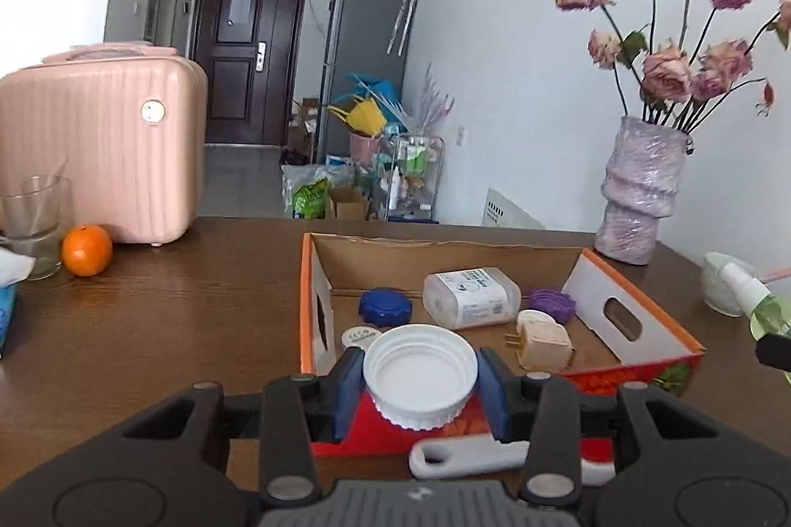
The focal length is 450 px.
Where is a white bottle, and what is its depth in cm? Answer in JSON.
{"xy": [466, 298], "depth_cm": 42.0}
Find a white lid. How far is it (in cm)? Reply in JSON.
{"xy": [419, 370], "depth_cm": 13.8}
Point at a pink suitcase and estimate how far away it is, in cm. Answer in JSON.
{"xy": [122, 110], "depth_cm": 40.2}
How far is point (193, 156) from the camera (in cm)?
48.0
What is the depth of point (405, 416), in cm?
12.5
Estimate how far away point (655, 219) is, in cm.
66.8
